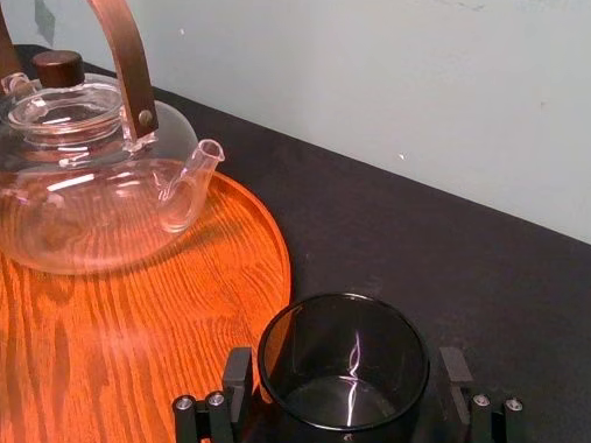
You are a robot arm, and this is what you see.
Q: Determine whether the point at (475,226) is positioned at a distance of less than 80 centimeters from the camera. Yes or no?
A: Yes.
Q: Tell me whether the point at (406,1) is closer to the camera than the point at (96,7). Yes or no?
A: No.
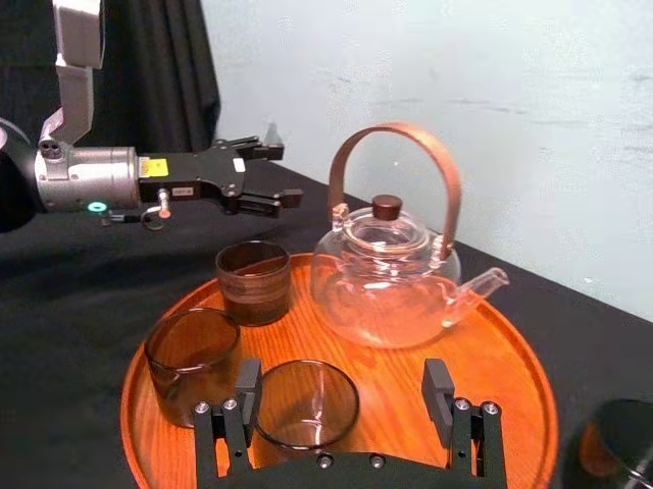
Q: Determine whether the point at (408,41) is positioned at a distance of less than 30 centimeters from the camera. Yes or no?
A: No.
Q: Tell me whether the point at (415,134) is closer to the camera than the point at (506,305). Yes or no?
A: Yes.
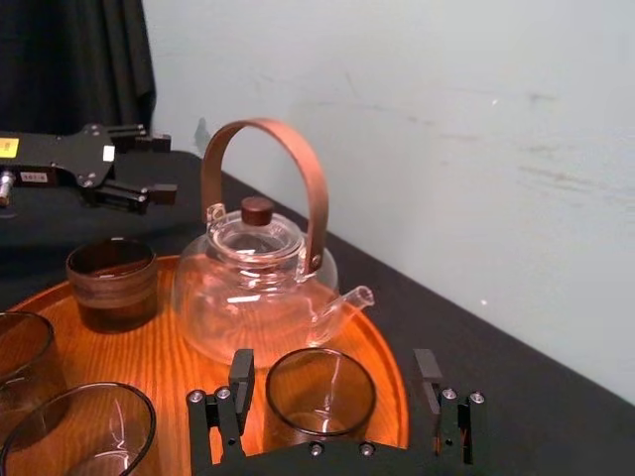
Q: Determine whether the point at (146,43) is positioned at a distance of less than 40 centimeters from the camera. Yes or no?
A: No.
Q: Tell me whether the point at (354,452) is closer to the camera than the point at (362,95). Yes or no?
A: Yes.
